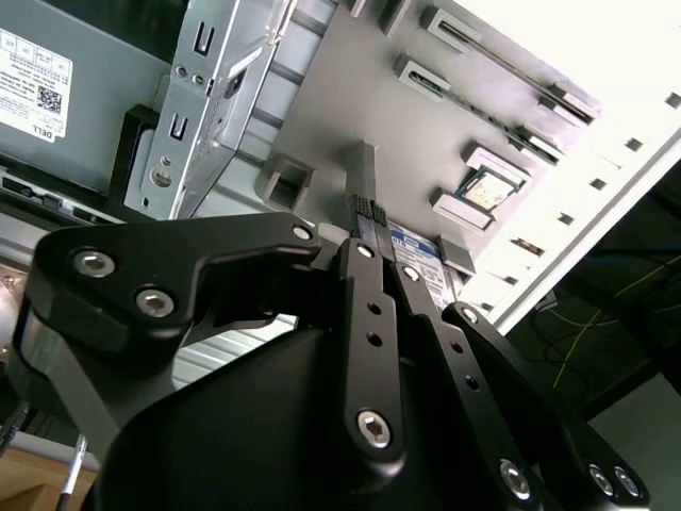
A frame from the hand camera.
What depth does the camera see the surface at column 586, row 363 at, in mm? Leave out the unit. 1607
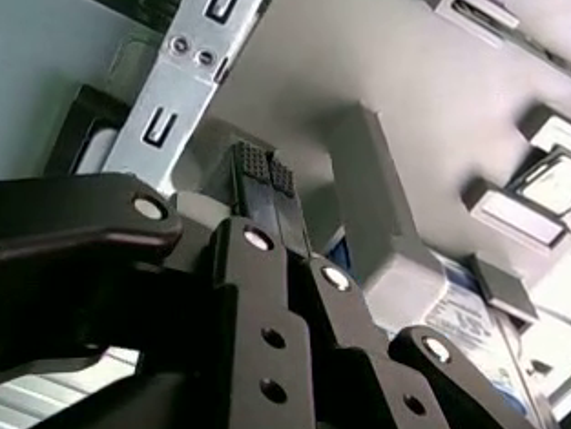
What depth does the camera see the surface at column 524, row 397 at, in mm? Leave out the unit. 334
